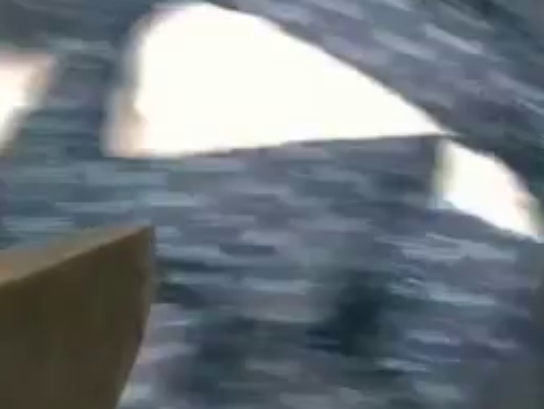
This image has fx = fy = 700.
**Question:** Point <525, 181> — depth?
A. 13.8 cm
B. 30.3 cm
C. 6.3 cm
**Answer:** B. 30.3 cm

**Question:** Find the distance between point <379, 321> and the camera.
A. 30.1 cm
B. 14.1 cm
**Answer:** A. 30.1 cm

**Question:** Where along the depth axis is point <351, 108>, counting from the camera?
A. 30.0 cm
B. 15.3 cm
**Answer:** A. 30.0 cm

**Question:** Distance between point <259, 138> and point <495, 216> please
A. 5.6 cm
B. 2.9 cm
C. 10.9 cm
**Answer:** C. 10.9 cm

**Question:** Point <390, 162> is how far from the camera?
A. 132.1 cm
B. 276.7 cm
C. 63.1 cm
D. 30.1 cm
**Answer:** D. 30.1 cm

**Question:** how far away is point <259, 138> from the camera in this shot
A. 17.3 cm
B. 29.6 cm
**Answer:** B. 29.6 cm

